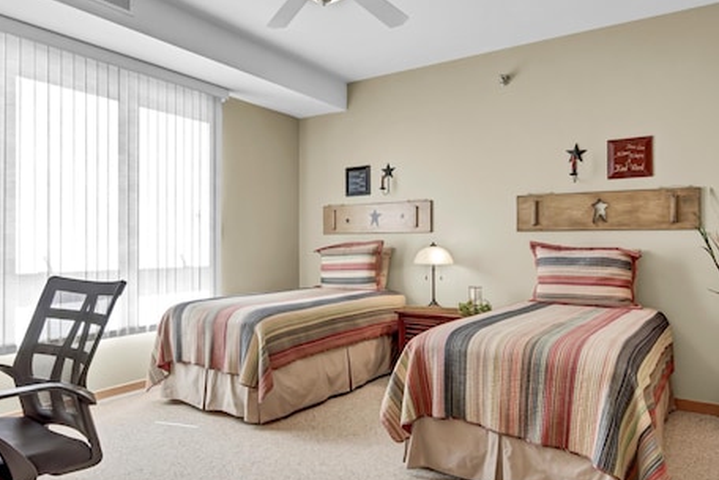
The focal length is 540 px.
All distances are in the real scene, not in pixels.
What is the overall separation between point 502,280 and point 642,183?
4.12 ft

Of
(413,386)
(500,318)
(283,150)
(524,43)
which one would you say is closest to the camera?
(413,386)

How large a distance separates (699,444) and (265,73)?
3958 mm

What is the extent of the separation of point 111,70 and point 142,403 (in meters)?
2.42

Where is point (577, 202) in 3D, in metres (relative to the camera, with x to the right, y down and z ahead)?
(1.65, -0.28, 4.11)

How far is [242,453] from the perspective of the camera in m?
2.88

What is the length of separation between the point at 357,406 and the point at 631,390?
201 centimetres

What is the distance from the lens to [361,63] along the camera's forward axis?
489 cm

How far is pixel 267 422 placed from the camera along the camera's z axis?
3363 mm

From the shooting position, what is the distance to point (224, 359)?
134 inches

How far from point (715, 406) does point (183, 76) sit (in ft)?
15.0

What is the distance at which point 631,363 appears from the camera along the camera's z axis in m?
2.24

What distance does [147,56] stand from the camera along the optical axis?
3.92 meters

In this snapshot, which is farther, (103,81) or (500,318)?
(103,81)

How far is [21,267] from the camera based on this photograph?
3.40 m

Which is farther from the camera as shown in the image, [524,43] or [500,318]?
[524,43]

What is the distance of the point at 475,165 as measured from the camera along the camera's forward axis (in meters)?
4.64

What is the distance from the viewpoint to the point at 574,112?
4174mm

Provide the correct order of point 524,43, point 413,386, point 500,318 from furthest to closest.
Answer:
1. point 524,43
2. point 500,318
3. point 413,386

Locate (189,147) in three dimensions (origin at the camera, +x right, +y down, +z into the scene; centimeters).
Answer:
(-144, -78, 457)

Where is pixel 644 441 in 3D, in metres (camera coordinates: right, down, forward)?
(1.08, 0.77, 2.04)

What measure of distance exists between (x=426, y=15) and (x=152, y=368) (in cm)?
316
